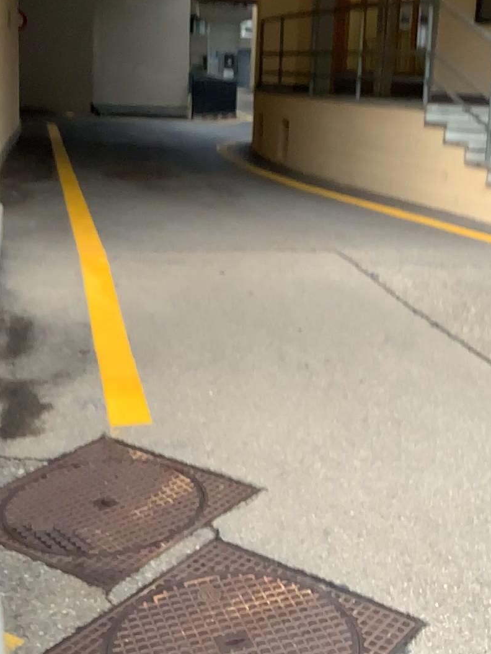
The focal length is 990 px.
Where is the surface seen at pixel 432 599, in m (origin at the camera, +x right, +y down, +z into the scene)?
(0.50, 0.73, 2.67)

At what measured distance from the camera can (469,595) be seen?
2688 mm

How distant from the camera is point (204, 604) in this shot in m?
2.65

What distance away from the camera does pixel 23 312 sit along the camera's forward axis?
477 cm

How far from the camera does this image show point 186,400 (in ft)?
13.0

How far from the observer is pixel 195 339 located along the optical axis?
15.2 feet

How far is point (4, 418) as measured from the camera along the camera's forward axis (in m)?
3.77

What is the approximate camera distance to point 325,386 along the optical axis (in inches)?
163

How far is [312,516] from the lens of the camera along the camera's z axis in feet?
10.2

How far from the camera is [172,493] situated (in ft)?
10.6

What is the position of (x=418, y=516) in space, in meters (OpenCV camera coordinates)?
(0.54, 0.59, 3.11)
